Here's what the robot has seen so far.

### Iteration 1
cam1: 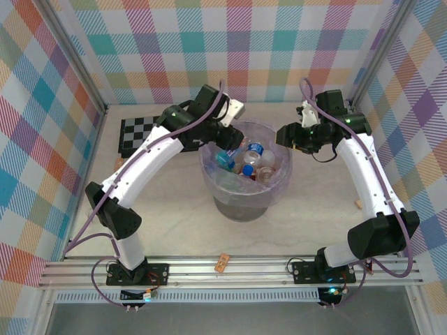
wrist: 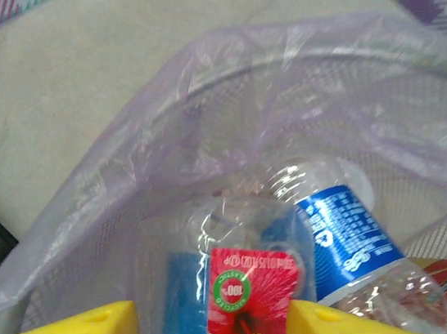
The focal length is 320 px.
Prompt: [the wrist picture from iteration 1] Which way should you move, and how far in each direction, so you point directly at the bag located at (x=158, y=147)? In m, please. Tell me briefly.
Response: Approximately 0.017 m to the left and 0.042 m up.


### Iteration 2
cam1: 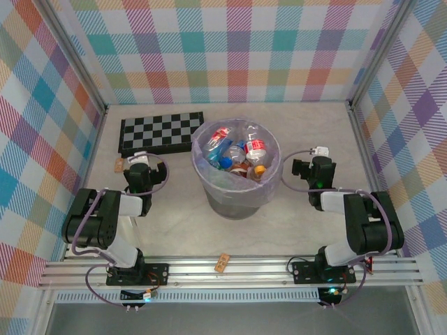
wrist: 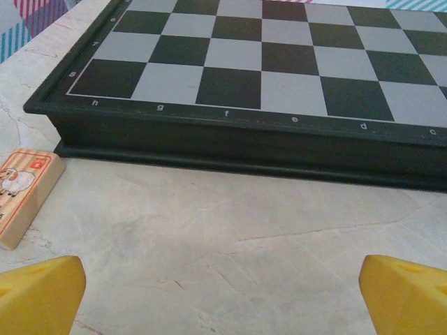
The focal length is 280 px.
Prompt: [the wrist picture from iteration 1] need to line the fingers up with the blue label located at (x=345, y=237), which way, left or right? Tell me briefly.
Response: Right, that's it.

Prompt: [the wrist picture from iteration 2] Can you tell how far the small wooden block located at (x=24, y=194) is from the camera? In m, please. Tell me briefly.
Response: About 0.154 m from the camera.

